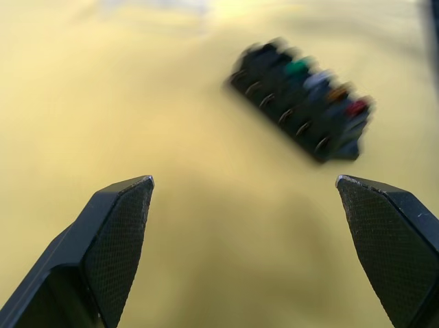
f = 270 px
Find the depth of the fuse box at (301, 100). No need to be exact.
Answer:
about 17 centimetres
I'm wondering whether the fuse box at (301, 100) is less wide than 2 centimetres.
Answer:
no
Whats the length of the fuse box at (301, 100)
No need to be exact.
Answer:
about 10 centimetres
